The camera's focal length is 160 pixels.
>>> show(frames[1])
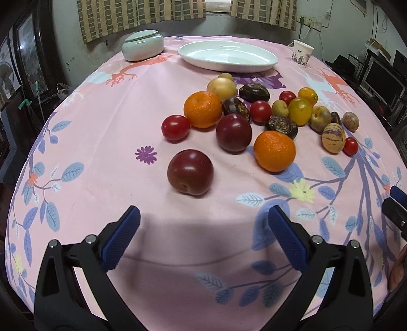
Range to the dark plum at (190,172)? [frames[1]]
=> ~12.1 cm.
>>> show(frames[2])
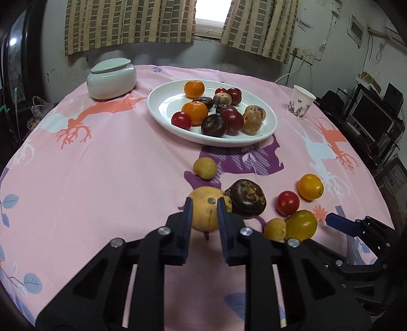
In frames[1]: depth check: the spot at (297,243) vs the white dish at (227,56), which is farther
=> The white dish at (227,56).
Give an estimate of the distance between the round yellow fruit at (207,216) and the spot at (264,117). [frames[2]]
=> ~23.5 cm.
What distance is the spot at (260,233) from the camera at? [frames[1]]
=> ~11.6 cm.
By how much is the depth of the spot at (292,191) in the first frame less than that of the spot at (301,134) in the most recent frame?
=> 18.0 cm.
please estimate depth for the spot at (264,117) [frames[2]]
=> ~27.9 cm.
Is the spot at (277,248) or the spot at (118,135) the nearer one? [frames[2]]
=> The spot at (277,248).
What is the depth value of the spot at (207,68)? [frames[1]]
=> ~28.2 cm.
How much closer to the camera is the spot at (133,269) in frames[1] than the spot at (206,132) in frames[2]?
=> 13.0 cm.
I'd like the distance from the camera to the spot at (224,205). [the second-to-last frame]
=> ~13.3 cm.
